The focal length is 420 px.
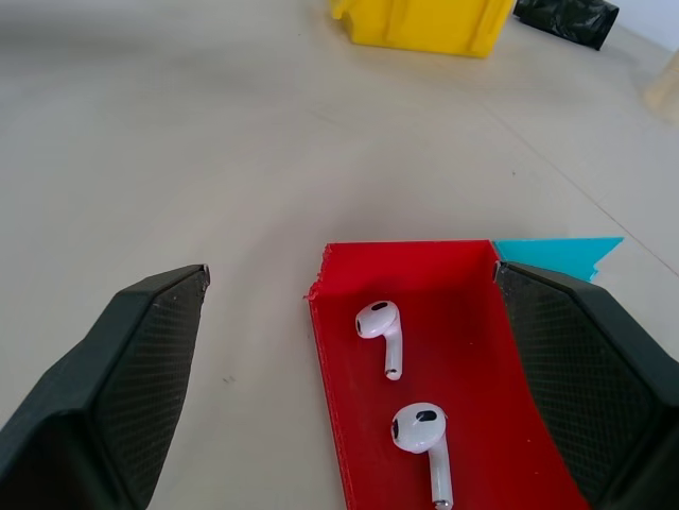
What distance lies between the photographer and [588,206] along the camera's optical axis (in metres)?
0.301

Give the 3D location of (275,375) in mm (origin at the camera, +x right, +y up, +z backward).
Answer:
(-24, -50, -171)

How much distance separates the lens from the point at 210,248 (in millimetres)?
205

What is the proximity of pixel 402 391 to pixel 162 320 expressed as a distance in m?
0.125

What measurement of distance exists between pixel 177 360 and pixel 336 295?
0.122 metres

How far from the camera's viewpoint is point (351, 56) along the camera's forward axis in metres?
0.388

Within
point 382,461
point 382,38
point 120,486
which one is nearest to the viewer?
point 120,486

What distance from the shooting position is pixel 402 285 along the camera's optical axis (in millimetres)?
201

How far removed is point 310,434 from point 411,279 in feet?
0.271

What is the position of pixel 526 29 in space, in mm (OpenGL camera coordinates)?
(264, 307, -564)

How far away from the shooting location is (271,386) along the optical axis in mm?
168

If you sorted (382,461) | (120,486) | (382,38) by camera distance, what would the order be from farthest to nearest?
(382,38) > (382,461) > (120,486)

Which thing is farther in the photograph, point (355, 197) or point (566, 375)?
point (355, 197)

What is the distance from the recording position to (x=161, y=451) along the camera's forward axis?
7.3 centimetres

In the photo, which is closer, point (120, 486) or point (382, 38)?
point (120, 486)

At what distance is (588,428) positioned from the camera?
2.66 inches

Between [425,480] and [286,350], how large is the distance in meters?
0.074

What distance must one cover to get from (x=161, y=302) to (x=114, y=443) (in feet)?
0.080

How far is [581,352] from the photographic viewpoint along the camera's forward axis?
2.75 inches

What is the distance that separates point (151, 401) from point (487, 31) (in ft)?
1.495

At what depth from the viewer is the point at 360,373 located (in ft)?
0.584

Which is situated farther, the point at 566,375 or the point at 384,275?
the point at 384,275

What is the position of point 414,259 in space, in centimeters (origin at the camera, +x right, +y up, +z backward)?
(3.6, -0.3, -18.9)
